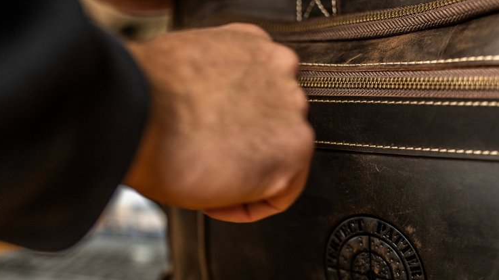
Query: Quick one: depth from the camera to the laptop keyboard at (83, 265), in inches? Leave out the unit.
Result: 31.8
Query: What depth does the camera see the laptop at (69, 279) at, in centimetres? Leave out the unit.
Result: 76.6
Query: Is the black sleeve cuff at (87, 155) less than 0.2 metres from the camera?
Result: no
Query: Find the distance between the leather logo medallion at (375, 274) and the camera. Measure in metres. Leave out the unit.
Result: 0.477
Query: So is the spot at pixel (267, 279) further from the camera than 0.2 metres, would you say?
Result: yes
